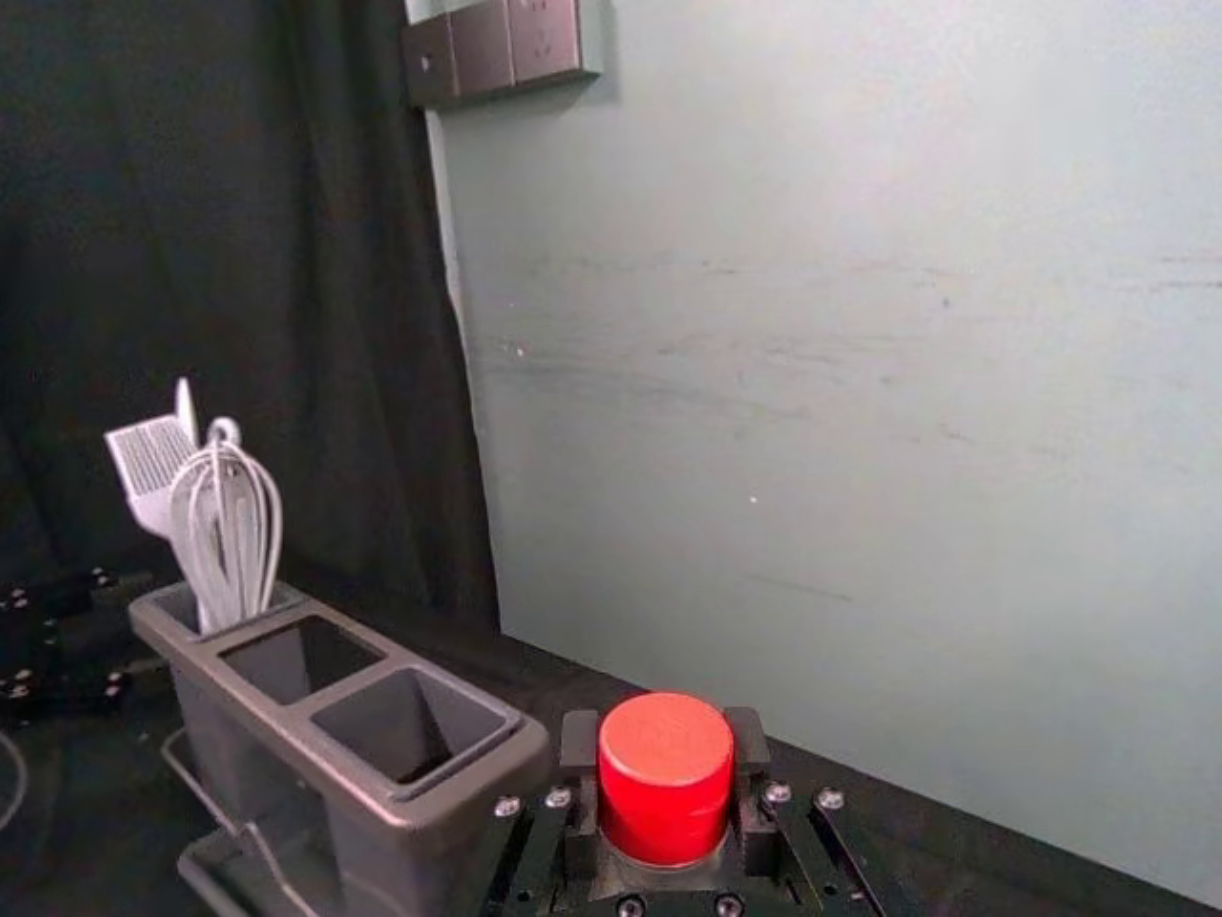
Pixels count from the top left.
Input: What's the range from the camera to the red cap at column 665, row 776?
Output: around 126mm
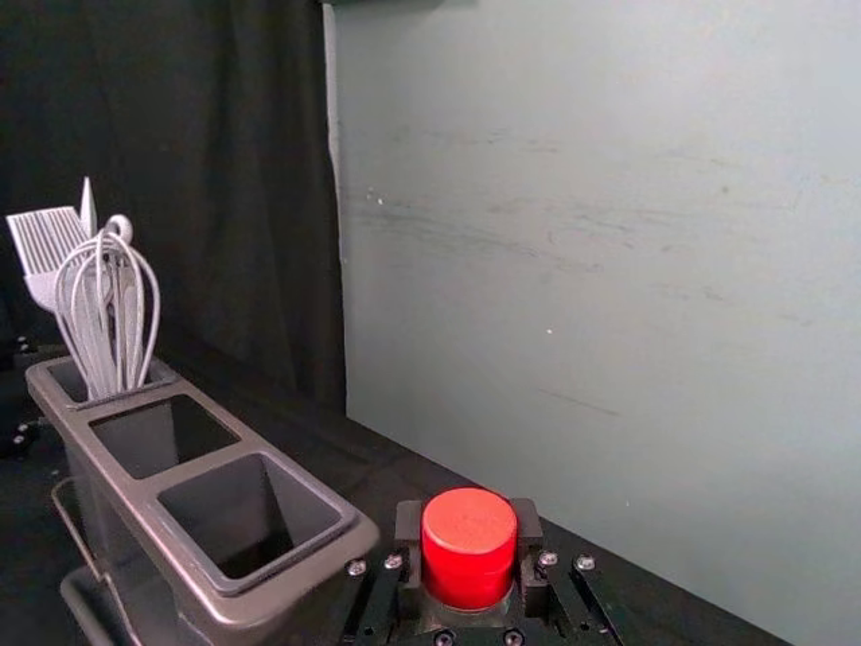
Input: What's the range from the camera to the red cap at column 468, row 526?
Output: around 133mm
